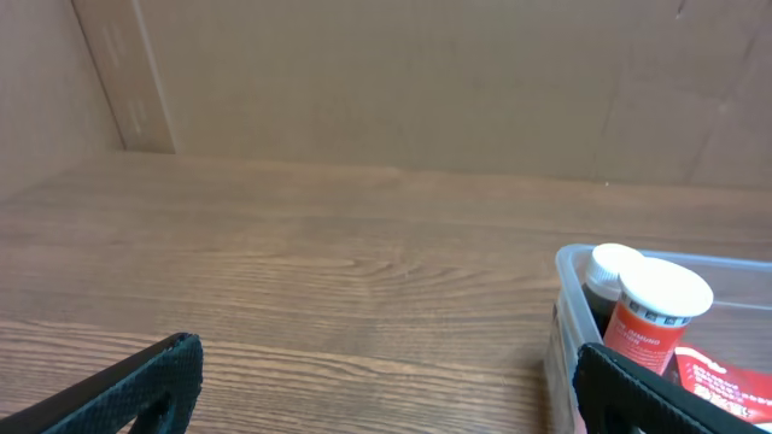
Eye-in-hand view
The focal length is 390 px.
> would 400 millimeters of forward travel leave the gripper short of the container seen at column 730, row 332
nope
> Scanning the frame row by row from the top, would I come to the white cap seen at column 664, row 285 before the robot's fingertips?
Yep.
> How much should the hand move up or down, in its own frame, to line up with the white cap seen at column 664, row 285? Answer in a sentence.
In the gripper frame, the vertical correction needed to align with the white cap seen at column 664, row 285 is 26 millimeters down.
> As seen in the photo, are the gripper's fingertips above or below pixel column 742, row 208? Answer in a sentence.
In the photo, the gripper's fingertips are below pixel column 742, row 208.
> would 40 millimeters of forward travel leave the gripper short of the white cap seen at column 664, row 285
yep
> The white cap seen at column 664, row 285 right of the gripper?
yep
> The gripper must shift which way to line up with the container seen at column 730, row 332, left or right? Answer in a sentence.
To bring the tool in line with the container seen at column 730, row 332, nudge it right.
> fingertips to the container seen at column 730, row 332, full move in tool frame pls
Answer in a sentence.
In the end effector's own frame, reaching the container seen at column 730, row 332 takes a move of 293 millimeters right, 161 millimeters down and 185 millimeters forward.
